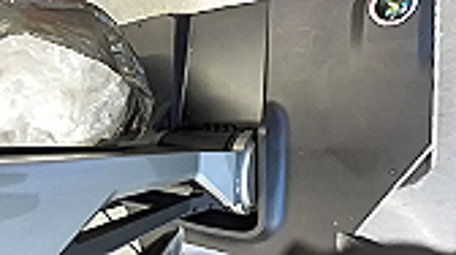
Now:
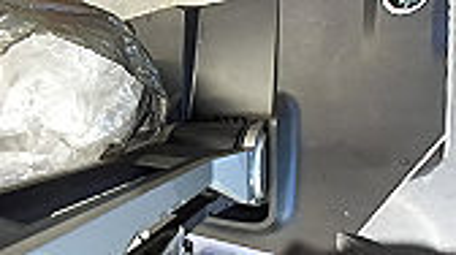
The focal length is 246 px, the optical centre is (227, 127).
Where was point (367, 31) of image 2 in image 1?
[356, 41]
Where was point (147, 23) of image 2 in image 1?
[139, 28]
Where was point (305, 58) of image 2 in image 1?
[294, 67]
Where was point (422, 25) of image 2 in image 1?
[408, 36]
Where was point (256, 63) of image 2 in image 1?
[246, 71]
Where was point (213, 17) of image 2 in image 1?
[202, 25]
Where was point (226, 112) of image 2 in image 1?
[216, 120]
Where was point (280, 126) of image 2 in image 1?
[269, 134]
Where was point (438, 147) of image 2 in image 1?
[424, 158]
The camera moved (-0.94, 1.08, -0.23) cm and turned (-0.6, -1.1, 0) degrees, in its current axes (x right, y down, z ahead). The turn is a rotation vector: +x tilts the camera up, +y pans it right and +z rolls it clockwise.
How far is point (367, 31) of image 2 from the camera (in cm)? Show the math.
Same point in image 1: (356, 41)
Lens distortion: small
With the camera's turn undone = (356, 41) rotated by (0.6, 1.1, 0) degrees = (363, 37)
Shift in y = 37 - 31 = 6 px, too small to triangulate
Estimated depth ~ 35.9 cm
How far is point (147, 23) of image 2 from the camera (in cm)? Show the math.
Same point in image 1: (139, 28)
Lens distortion: small
With the camera's turn undone = (139, 28) rotated by (0.6, 1.1, 0) degrees = (144, 26)
Shift in x = 144 - 147 = -3 px, too small to triangulate
Estimated depth ~ 52.8 cm
